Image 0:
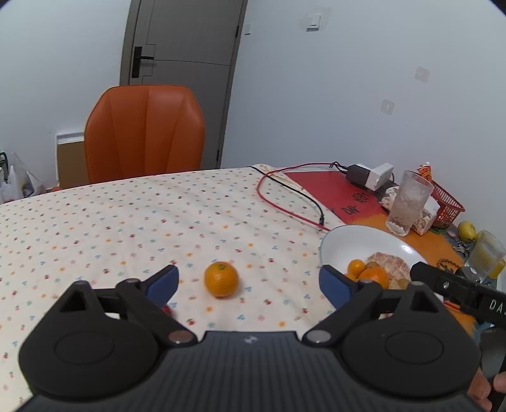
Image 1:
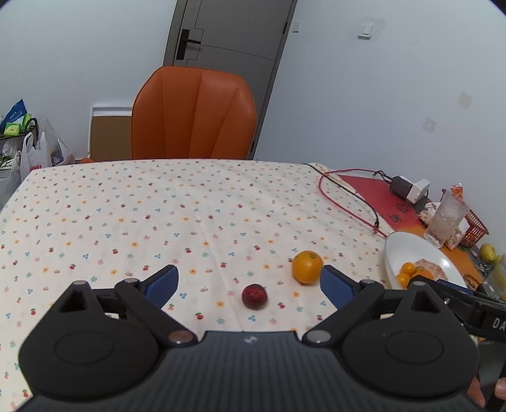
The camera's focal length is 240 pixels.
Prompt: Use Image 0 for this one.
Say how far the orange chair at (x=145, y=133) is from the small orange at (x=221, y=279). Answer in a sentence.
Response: The real-world distance between the orange chair at (x=145, y=133) and the small orange at (x=221, y=279) is approximately 82.7 centimeters.

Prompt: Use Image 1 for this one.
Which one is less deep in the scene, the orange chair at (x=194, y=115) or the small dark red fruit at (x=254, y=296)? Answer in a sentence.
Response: Comparing the orange chair at (x=194, y=115) and the small dark red fruit at (x=254, y=296), the smaller distance from the camera belongs to the small dark red fruit.

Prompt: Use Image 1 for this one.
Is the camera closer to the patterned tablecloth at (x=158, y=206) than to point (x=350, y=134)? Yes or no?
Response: yes

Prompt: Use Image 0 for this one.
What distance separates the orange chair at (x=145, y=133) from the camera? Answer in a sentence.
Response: The distance between the camera and the orange chair at (x=145, y=133) comes out to 85.6 centimeters.

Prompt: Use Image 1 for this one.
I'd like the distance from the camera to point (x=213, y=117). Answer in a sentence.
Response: Measured from the camera, point (x=213, y=117) is 89.1 centimeters away.

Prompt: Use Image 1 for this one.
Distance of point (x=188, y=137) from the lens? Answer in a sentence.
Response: The photo places point (x=188, y=137) at a depth of 91.8 centimeters.

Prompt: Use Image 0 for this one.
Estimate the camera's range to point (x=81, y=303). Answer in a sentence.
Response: Along the camera's viewing axis, point (x=81, y=303) is 7.5 centimeters out.

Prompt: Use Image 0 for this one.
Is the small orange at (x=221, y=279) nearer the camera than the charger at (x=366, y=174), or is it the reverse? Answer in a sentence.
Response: Between the small orange at (x=221, y=279) and the charger at (x=366, y=174), the one that comes first in depth is the small orange.

